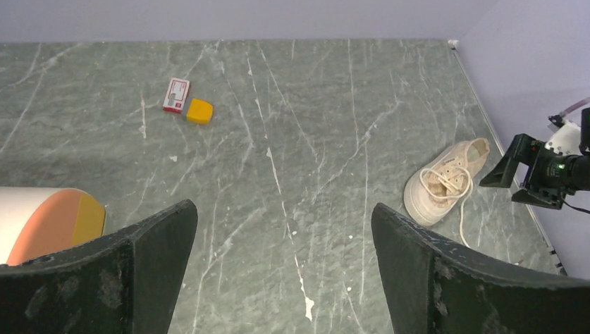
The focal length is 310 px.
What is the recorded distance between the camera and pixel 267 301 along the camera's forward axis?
1.674 ft

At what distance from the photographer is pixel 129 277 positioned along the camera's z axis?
8.8 centimetres

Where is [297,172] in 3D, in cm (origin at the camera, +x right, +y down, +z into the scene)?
(0.6, 1.2, 61.0)

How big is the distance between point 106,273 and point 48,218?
27.4cm

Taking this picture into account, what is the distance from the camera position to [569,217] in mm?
703

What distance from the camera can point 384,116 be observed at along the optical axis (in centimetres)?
72.0

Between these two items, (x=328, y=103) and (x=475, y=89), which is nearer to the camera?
(x=328, y=103)

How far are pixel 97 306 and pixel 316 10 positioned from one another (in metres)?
0.719

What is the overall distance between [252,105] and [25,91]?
1.320 feet

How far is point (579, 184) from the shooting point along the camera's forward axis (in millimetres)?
463

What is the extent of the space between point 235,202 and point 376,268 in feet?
0.966

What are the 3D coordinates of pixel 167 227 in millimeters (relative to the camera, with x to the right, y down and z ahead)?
(-48, 23, 114)

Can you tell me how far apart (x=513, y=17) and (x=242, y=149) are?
75.9 cm

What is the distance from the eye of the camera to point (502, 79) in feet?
2.665

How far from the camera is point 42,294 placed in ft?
0.192

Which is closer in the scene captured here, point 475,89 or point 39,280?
point 39,280

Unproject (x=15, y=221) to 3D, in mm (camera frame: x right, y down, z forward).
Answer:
(-237, 46, 256)

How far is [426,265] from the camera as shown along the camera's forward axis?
0.281 feet

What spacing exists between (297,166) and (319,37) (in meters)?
0.353

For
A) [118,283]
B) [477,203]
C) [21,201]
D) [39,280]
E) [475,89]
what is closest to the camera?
[39,280]

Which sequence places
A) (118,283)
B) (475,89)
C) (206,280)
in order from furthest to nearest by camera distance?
(475,89), (206,280), (118,283)

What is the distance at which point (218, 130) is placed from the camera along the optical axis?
0.600m

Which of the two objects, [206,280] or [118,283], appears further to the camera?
[206,280]
